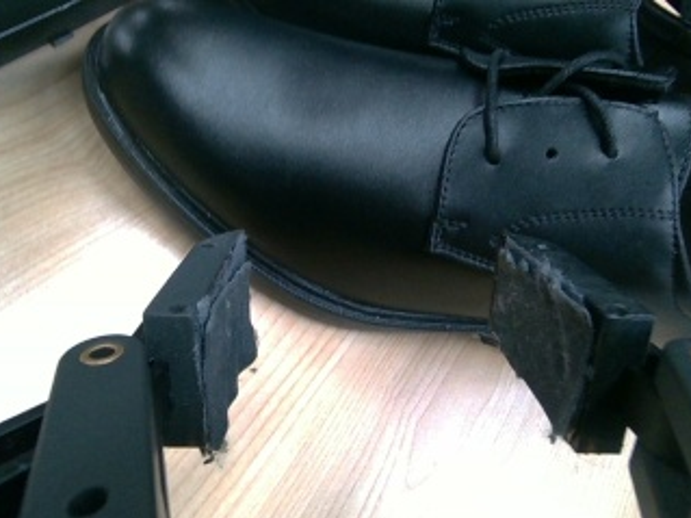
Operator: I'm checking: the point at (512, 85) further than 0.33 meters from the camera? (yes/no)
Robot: no
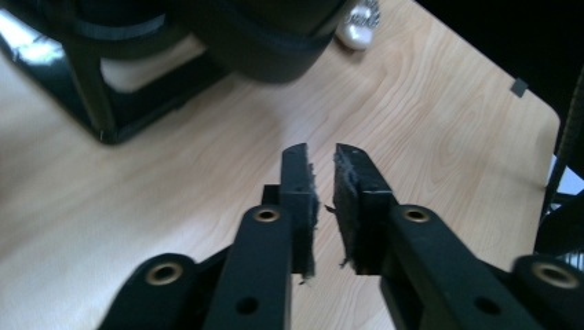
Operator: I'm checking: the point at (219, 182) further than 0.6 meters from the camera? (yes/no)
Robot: no
